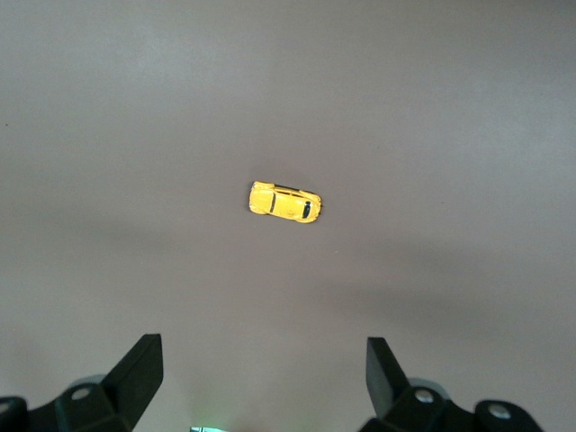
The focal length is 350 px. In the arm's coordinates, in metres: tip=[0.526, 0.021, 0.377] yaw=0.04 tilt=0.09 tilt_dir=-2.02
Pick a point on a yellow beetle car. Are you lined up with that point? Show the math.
Yellow beetle car: at (301, 206)
Going straight down, the gripper lands at: (290, 211)
Gap right in the image ~ 0.014 m
Gap up in the image ~ 0.007 m
Image right, in the arm's axes = (cos(yaw), sin(yaw)) = (cos(0.04), sin(0.04)) = (0.999, 0.040)
Image up, in the arm's axes = (-sin(yaw), cos(yaw)) = (-0.040, 0.999)
Move = gap right * image right + gap up * image up = 0.014 * (0.999, 0.040) + 0.007 * (-0.040, 0.999) = (0.014, 0.008) m
Goal = tip + move = (0.526, 0.021) + (0.014, 0.008) = (0.540, 0.029) m
Distance to move = sqrt(0.014**2 + 0.008**2) = 0.016 m
Lined up (within 0.02 m)? 0.016 < 0.02, so yes
